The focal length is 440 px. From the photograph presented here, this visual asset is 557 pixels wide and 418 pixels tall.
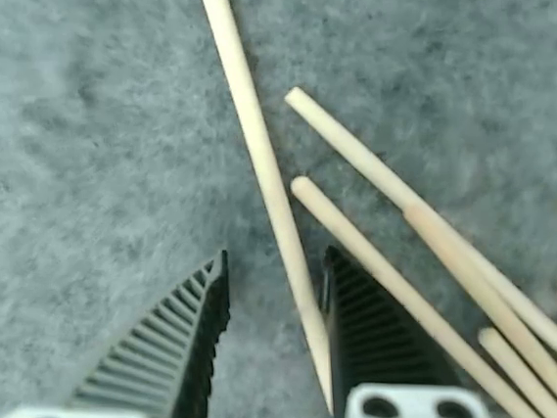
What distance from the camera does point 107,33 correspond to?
12.7 centimetres

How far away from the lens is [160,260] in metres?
0.140

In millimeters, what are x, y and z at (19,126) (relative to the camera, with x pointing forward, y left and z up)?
(133, 78, 25)

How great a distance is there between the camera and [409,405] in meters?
0.075

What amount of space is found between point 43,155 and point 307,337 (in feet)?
0.323

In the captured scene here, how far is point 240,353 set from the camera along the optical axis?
5.76 inches

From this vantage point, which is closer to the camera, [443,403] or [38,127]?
[443,403]

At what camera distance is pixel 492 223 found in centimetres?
13.7

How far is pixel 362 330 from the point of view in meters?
0.098

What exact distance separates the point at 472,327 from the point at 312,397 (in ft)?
0.190

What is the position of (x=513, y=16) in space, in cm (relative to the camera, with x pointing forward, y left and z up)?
(12.6, -6.6, 5.4)

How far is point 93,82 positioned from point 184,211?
4.6 centimetres

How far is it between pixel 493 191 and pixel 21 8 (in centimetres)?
14.8

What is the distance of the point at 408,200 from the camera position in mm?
130

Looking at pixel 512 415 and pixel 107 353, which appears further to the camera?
pixel 512 415

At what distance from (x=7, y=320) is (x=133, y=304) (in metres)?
0.043

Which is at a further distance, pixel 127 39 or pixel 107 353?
pixel 127 39

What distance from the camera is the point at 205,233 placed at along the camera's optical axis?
0.138 m

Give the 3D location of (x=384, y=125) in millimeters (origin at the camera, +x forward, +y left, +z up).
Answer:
(131, -31, 25)

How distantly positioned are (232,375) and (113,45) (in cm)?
11.0

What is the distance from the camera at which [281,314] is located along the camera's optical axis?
143 mm
